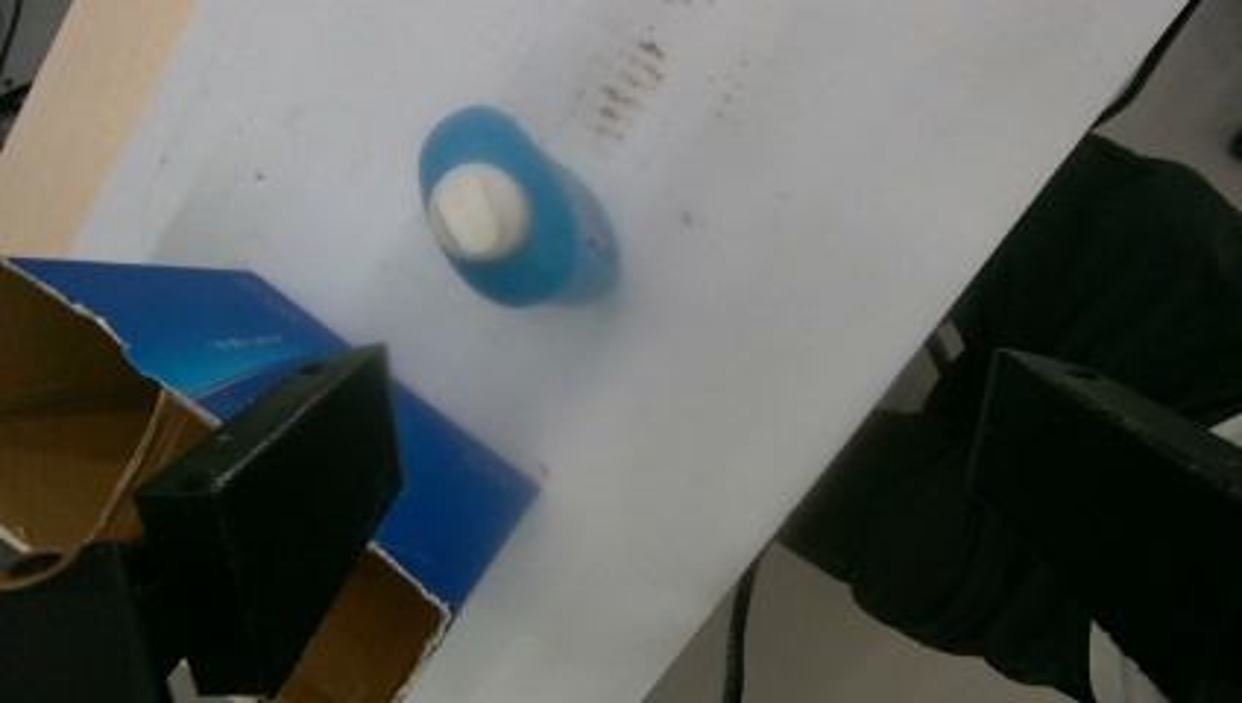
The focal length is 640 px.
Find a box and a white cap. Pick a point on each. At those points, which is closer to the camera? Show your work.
Box: at (144, 347), depth: about 27.8 cm
White cap: at (476, 203), depth: about 20.7 cm
Compare the depths: 20.7 < 27.8
Closer: white cap
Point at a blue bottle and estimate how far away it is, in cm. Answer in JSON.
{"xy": [514, 212], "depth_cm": 21.4}
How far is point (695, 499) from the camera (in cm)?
41.0
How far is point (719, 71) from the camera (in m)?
0.381
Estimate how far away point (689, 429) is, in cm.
40.5
